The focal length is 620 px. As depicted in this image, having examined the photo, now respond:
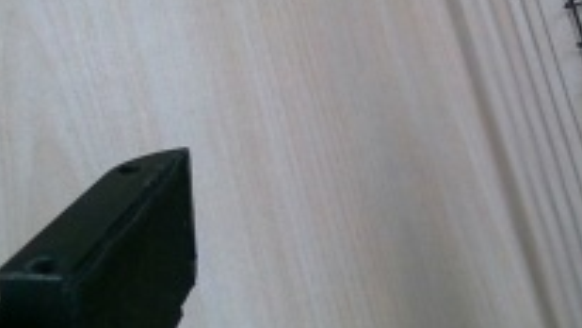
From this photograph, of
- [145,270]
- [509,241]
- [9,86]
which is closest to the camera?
[145,270]

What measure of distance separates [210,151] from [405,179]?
63mm

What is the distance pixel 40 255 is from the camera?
70 mm

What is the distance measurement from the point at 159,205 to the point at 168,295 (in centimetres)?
1.3

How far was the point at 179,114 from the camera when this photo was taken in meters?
0.20

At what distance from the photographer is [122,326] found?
7.5 cm

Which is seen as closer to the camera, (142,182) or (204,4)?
(142,182)

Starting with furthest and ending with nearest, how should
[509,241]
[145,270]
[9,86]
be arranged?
[9,86], [509,241], [145,270]

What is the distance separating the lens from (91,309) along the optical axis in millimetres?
69

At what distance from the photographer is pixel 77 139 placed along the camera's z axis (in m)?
0.21

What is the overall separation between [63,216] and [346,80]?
0.13 metres

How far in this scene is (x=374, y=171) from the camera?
194mm

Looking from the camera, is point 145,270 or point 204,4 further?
point 204,4

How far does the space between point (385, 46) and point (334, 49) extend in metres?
0.02

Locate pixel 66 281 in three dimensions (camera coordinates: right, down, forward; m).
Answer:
(-0.022, 0.012, 0.065)

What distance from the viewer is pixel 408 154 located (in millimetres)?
193

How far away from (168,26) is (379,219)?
0.306ft

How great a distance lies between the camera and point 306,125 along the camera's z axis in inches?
7.77

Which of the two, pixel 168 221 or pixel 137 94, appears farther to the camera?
pixel 137 94

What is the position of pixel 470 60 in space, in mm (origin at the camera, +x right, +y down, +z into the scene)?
(58, -33, 192)

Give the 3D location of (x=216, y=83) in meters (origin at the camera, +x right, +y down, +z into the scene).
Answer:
(-0.024, -0.026, 0.202)

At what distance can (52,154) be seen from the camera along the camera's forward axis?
0.679 ft

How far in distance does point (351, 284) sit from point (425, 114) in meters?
0.06
